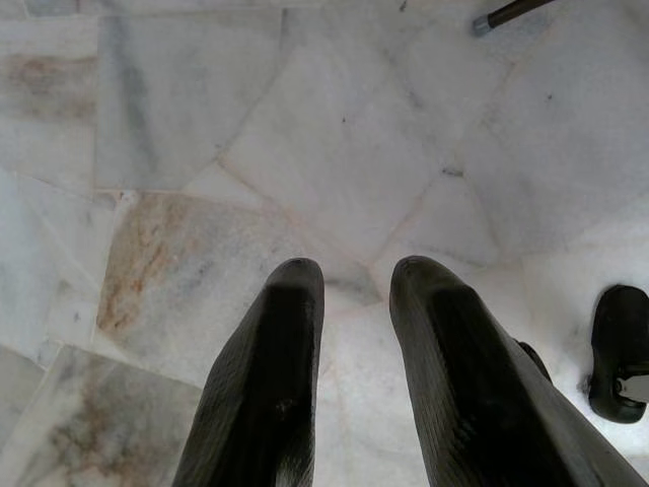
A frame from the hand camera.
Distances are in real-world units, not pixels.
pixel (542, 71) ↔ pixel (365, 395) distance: 582 mm
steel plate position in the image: Not visible
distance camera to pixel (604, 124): 620 mm
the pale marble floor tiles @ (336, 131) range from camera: 685 mm
